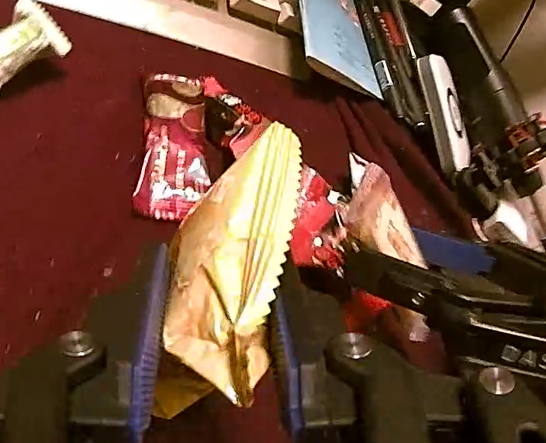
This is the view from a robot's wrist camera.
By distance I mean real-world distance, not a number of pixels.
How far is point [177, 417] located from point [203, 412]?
0.4 inches
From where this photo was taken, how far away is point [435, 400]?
3.0 inches
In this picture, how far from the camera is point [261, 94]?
11.0 inches
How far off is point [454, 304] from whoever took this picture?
7.0 inches
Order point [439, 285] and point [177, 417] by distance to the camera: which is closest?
point [177, 417]
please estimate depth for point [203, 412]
6.7 inches
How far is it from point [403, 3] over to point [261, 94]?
8.4 inches
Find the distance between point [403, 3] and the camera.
15.6 inches
